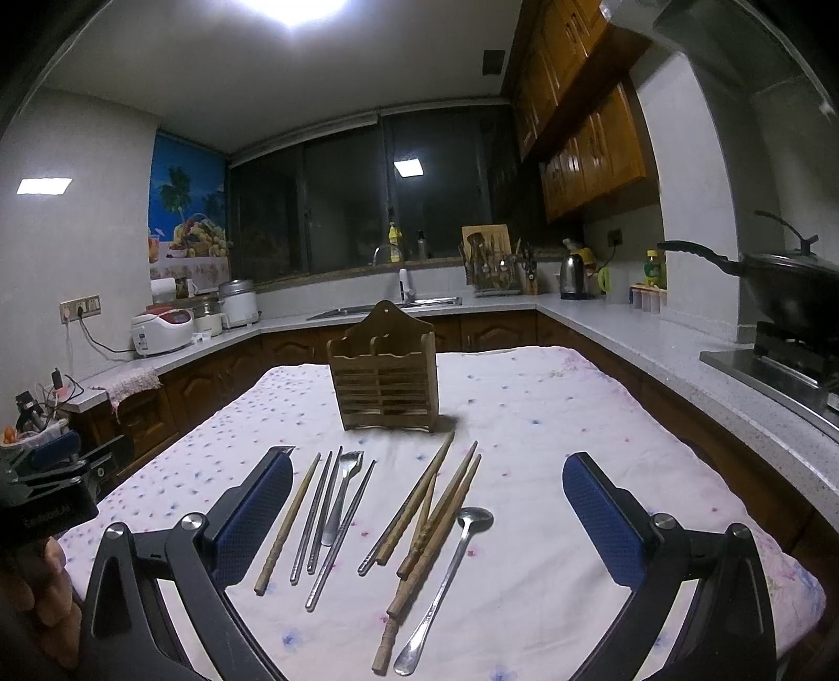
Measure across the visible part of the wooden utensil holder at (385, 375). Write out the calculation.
Actual size: about 18.8 cm
Edges: (379, 301), (385, 428)
Size in the image = sqrt((385 - 379)^2 + (428 - 301)^2) = 127 px
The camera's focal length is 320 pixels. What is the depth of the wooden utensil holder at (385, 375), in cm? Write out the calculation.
Distance = focal length * actual size / size in the image = 320 * 18.8 / 127 = 47.4 cm
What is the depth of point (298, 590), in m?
0.187
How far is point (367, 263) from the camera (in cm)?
202.9
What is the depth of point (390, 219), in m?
1.959
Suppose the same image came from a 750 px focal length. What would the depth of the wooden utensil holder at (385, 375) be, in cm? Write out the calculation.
Distance = focal length * actual size / size in the image = 750 * 18.8 / 127 = 111.0 cm
